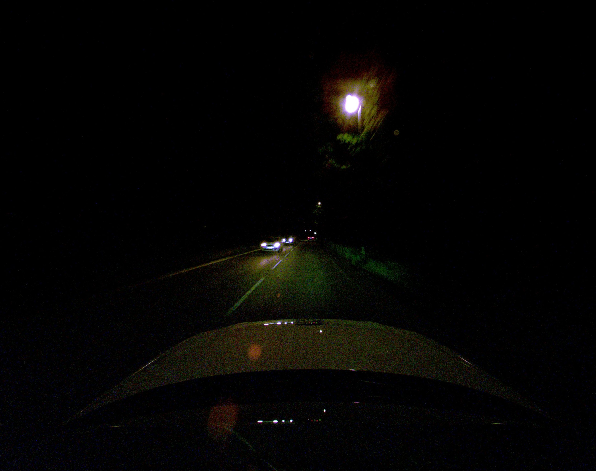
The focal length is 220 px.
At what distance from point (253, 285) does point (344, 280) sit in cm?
299

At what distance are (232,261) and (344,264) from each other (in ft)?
21.8

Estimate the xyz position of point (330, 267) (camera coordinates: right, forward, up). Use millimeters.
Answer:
(1392, 10744, -1562)

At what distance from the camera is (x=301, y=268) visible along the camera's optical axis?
34.9ft

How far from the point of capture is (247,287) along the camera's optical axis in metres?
6.63

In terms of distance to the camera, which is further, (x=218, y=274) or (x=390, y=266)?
(x=218, y=274)

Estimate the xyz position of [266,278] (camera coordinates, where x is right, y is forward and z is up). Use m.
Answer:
(-1.29, 8.03, -1.58)

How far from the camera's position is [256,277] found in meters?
8.23

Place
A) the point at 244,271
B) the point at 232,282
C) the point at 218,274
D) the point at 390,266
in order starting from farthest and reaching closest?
the point at 244,271, the point at 218,274, the point at 232,282, the point at 390,266

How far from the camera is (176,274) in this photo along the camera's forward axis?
913 centimetres

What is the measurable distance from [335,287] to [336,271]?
274 centimetres

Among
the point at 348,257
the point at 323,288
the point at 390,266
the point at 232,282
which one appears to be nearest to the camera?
the point at 323,288

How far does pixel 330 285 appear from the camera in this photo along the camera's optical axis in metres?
6.84

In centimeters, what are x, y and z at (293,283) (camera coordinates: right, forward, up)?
(-29, 715, -156)

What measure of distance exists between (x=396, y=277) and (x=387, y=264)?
60.9 inches

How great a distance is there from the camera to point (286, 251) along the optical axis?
2156 centimetres

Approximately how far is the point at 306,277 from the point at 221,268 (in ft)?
15.8

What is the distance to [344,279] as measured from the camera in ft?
25.2

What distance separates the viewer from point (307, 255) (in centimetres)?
1727

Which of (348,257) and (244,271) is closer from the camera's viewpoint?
(244,271)

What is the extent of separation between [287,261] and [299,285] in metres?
6.18

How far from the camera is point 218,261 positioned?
13513 millimetres
